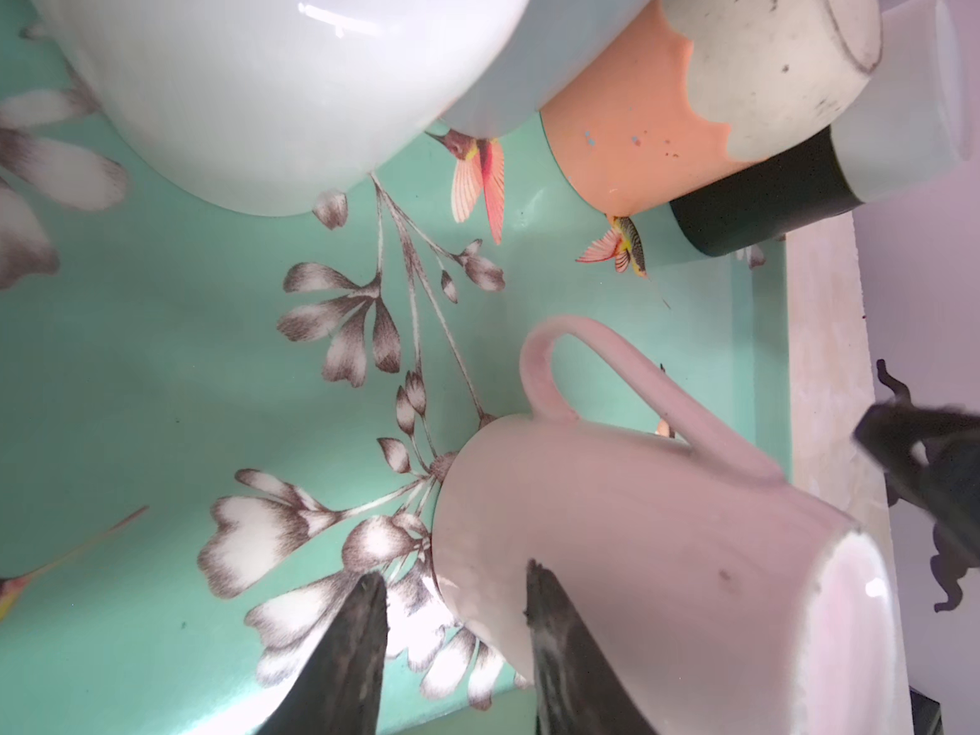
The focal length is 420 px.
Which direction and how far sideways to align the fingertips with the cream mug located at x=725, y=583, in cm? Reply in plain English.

Centering the tool tip on the cream mug located at x=725, y=583 calls for a sideways translation of 5.6 centimetres right.

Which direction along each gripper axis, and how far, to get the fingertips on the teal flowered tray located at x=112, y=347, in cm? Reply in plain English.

The fingertips will meet the teal flowered tray located at x=112, y=347 after a gripper-frame move of 8.8 centimetres left, 4.2 centimetres up and 3.7 centimetres forward.

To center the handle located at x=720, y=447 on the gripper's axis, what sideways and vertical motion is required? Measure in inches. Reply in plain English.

The alignment correction needed for the handle located at x=720, y=447 in the gripper's own frame is 2.6 inches right and 0.9 inches up.

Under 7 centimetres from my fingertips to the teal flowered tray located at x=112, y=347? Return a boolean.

False

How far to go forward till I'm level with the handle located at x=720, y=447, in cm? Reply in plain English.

The axial distance from the jaws to the handle located at x=720, y=447 is 2.1 centimetres.

